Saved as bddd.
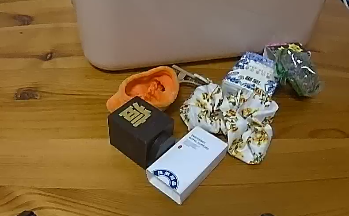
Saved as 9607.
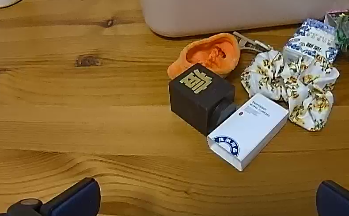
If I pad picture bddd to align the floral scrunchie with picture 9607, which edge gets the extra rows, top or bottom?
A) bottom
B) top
A
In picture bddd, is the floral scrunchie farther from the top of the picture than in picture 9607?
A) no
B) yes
B
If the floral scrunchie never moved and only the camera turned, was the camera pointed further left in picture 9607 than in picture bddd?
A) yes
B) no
A
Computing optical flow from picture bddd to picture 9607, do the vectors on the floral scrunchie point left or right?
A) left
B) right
B
